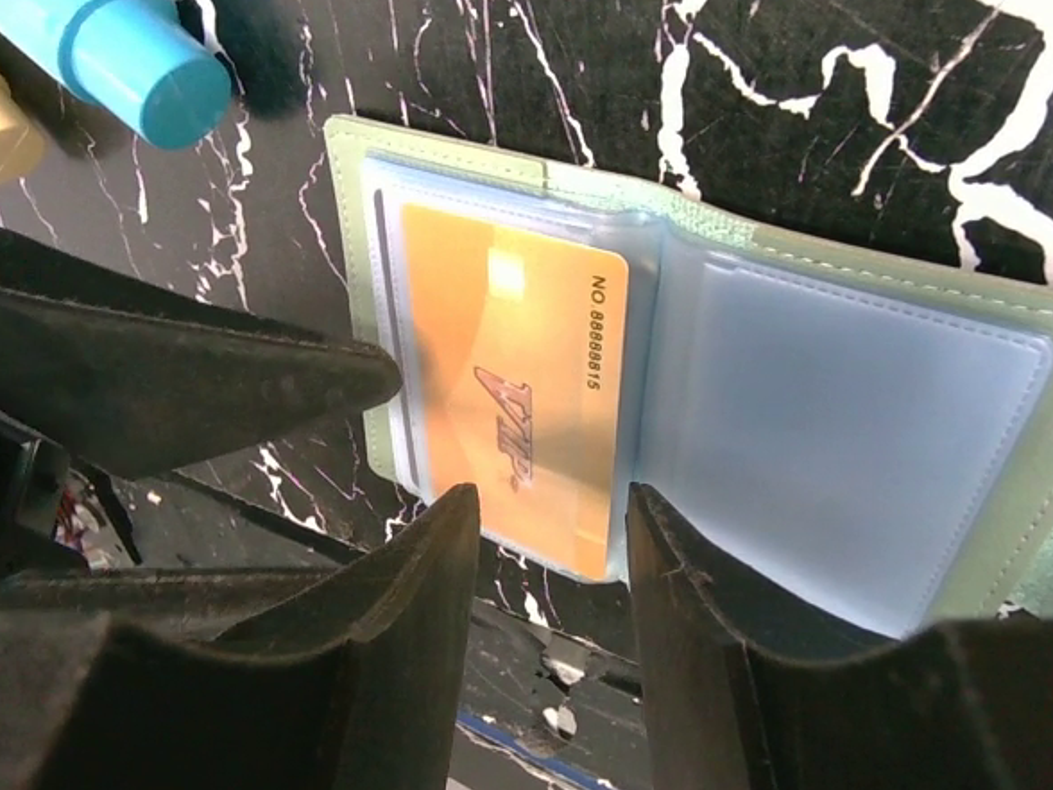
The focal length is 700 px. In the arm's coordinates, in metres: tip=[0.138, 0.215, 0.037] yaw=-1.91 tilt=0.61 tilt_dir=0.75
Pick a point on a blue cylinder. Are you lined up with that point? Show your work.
Blue cylinder: pixel (104, 34)
Where the gripper would land if lowered straight down: (587, 464)
Offset right in the image ≈ -0.111 m
Offset up in the image ≈ 0.083 m
Image right, in the arm's axes = (cos(yaw), sin(yaw)) = (cos(-1.91), sin(-1.91)) = (-0.333, -0.943)
Image up, in the arm's axes = (-sin(yaw), cos(yaw)) = (0.943, -0.333)
Move = offset right × image right + offset up × image up = -0.111 × (-0.333, -0.943) + 0.083 × (0.943, -0.333) = (0.115, 0.077) m
Goal = tip + move = (0.138, 0.215) + (0.115, 0.077) = (0.253, 0.292) m
Length of the move = √(0.115² + 0.077²) = 0.138 m
Lined up (within 0.02 m)? 0.138 ≥ 0.02, so no
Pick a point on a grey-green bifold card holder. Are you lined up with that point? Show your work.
Grey-green bifold card holder: pixel (873, 421)
Where the gripper would land if lowered straight down: (587, 464)
Offset right in the image ≈ 0.055 m
Offset up in the image ≈ 0.028 m
Image right, in the arm's axes = (cos(yaw), sin(yaw)) = (cos(-1.91), sin(-1.91)) = (-0.333, -0.943)
Image up, in the arm's axes = (-sin(yaw), cos(yaw)) = (0.943, -0.333)
Move = offset right × image right + offset up × image up = 0.055 × (-0.333, -0.943) + 0.028 × (0.943, -0.333) = (0.008, -0.061) m
Goal = tip + move = (0.138, 0.215) + (0.008, -0.061) = (0.146, 0.154) m
Length of the move = √(0.008² + (-0.061)²) = 0.062 m
Lined up (within 0.02 m)? 0.062 ≥ 0.02, so no
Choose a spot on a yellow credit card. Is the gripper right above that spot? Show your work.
Yellow credit card: pixel (514, 309)
Where the gripper would land if lowered straight down: (587, 464)
Offset right in the image ≈ -0.018 m
Offset up in the image ≈ 0.034 m
Image right, in the arm's axes = (cos(yaw), sin(yaw)) = (cos(-1.91), sin(-1.91)) = (-0.333, -0.943)
Image up, in the arm's axes = (-sin(yaw), cos(yaw)) = (0.943, -0.333)
Move = offset right × image right + offset up × image up = -0.018 × (-0.333, -0.943) + 0.034 × (0.943, -0.333) = (0.038, 0.006) m
Goal = tip + move = (0.138, 0.215) + (0.038, 0.006) = (0.176, 0.221) m
Length of the move = √(0.038² + 0.006²) = 0.038 m
Lined up (within 0.02 m)? 0.038 ≥ 0.02, so no
